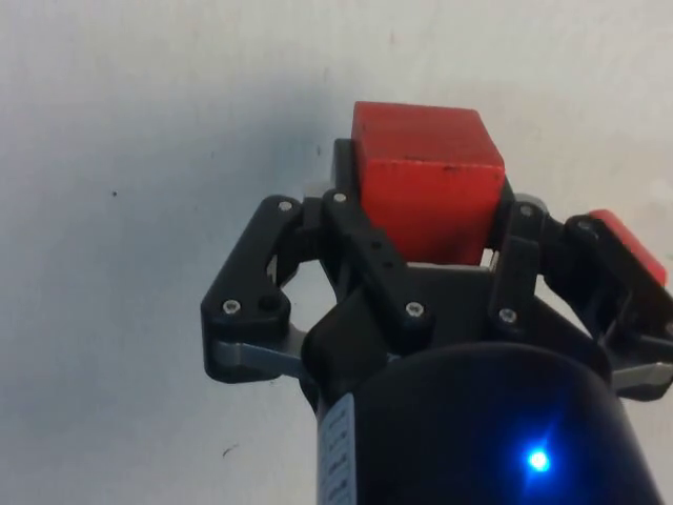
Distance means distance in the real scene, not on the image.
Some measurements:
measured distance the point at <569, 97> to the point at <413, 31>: 9.8 centimetres
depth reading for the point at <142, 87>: 32.1 centimetres
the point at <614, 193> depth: 39.6 centimetres
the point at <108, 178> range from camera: 34.6 centimetres
